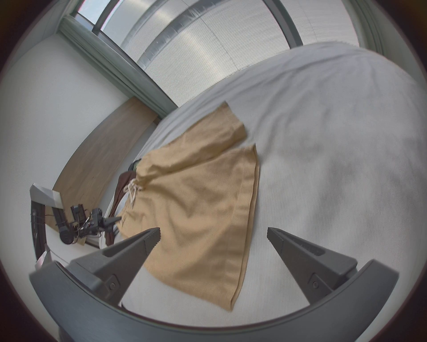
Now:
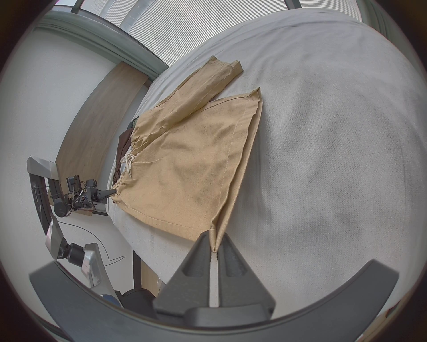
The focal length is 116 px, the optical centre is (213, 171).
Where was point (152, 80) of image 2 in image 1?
[161, 118]
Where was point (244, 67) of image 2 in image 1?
[249, 128]
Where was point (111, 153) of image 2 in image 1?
[112, 188]
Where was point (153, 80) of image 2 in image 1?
[162, 118]
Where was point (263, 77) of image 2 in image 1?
[274, 146]
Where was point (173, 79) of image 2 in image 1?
[177, 124]
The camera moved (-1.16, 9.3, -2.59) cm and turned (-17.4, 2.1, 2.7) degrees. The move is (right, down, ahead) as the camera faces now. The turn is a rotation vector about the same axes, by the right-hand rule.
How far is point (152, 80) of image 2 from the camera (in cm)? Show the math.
In image 1: (161, 118)
Lens distortion: too large to triangulate
Depth: about 104.5 cm
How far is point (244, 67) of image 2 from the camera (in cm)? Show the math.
In image 1: (249, 128)
Lens distortion: too large to triangulate
Depth: about 22.0 cm
